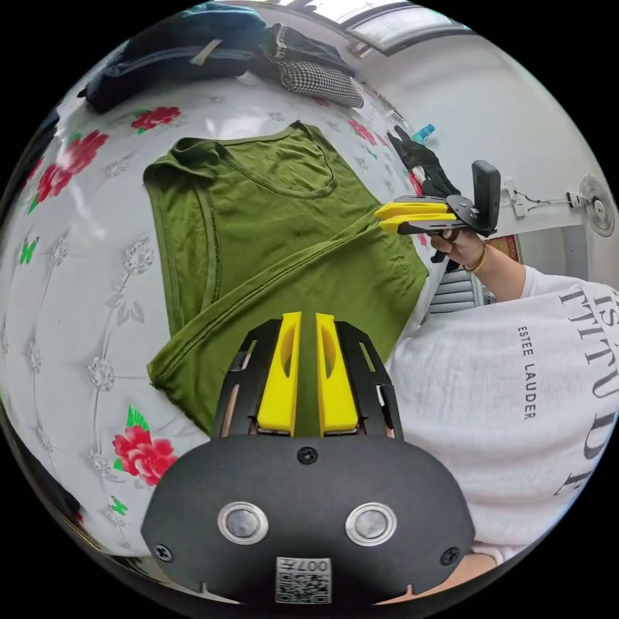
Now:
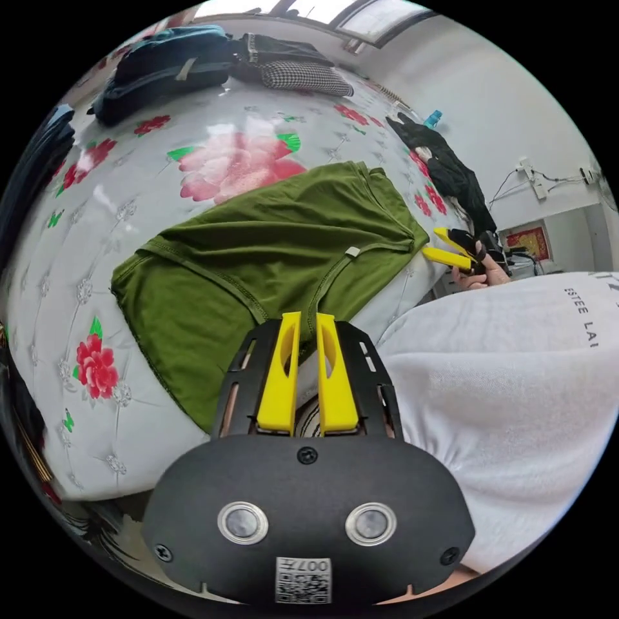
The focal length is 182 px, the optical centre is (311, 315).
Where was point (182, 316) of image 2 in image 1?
hidden
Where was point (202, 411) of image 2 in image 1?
hidden
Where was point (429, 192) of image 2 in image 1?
hidden
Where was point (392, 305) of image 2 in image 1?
[403, 342]
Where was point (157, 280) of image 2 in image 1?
[217, 361]
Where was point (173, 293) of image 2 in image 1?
hidden
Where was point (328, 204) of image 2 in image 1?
[363, 255]
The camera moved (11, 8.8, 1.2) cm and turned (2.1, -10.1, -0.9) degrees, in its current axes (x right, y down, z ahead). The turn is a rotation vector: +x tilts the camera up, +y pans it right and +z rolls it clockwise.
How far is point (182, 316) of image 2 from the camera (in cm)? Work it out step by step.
Same point in image 1: hidden, so can't triangulate
Depth by eye ≈ 16.8 cm
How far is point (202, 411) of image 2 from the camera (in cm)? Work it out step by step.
Same point in image 1: hidden, so can't triangulate
Depth by eye ≈ 15.7 cm
